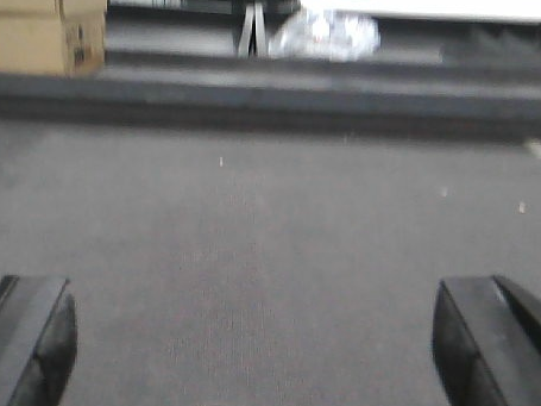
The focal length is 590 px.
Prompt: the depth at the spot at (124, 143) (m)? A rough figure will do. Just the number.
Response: 0.87

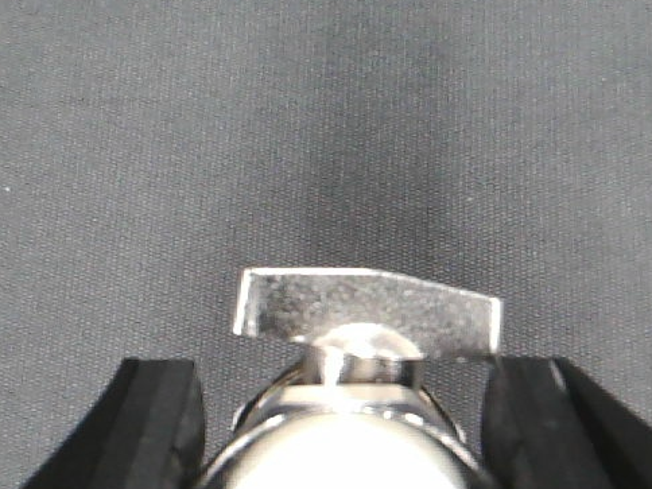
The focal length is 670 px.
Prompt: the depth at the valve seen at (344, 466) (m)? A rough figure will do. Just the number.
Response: 0.09

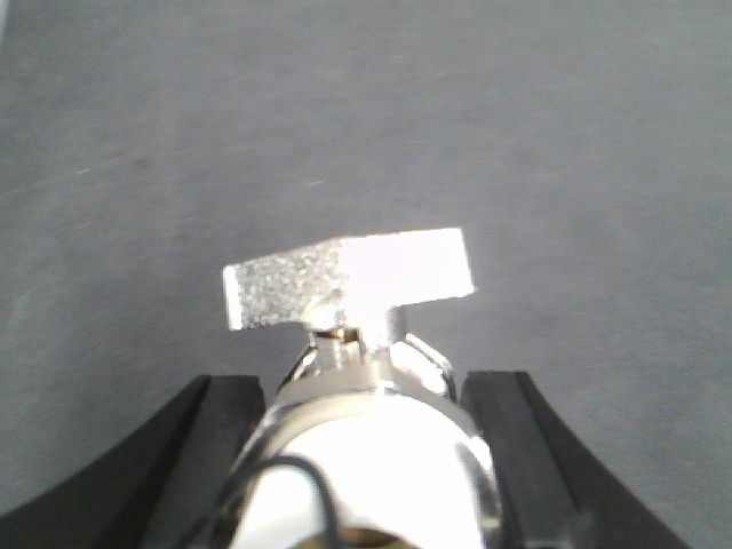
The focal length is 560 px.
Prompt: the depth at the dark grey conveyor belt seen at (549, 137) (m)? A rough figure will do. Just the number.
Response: 0.41

